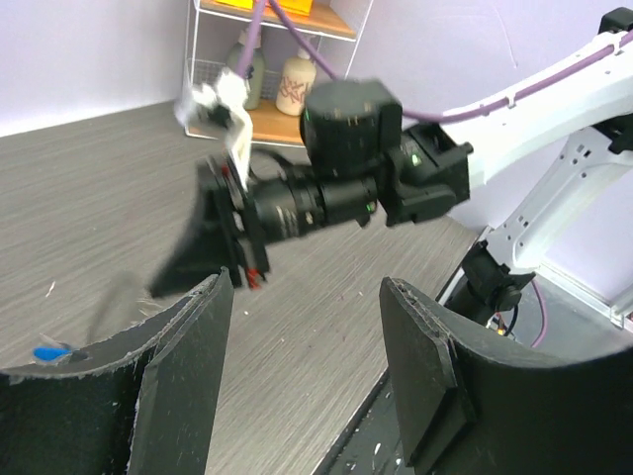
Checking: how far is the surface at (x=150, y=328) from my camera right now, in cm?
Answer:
The camera is 9.3 cm from the surface at (x=150, y=328).
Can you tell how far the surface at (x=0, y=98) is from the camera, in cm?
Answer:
Somewhere near 61.2 cm.
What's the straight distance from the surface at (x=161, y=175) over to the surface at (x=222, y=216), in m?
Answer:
The distance is about 0.442 m.
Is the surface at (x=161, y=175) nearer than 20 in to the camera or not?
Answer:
No
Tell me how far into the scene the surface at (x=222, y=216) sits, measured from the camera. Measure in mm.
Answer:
The camera is 286 mm from the surface at (x=222, y=216).
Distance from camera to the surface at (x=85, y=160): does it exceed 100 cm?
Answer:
No
